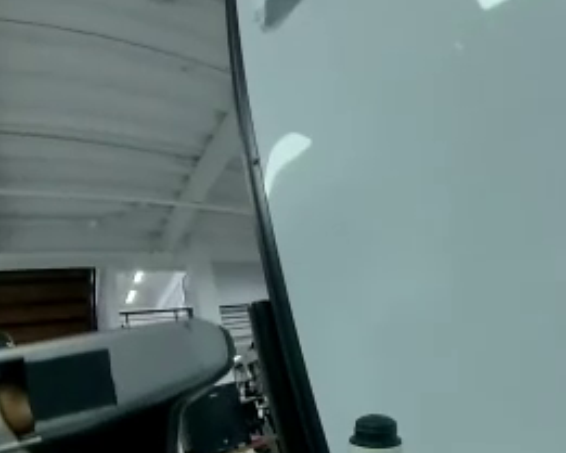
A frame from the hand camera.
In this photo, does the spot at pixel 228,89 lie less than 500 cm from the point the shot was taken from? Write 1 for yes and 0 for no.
1
